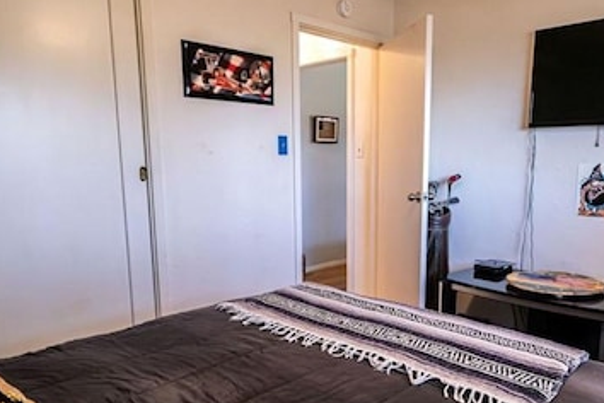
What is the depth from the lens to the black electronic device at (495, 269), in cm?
282.6
